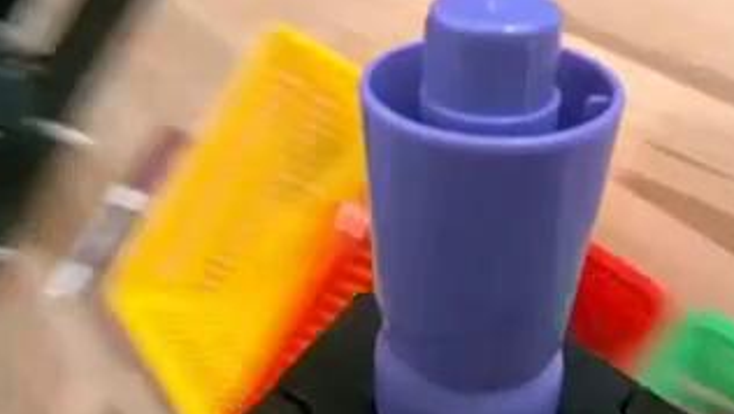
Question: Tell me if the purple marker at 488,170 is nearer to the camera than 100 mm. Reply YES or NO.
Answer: YES.

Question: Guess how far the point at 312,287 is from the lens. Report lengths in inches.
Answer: 10.9 in.

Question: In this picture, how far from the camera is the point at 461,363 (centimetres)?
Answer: 6.4 cm.

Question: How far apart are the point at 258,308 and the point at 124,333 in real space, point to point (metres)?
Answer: 0.116 m.

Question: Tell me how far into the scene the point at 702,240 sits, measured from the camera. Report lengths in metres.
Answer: 0.252 m.

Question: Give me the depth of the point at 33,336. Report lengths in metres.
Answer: 0.507 m.

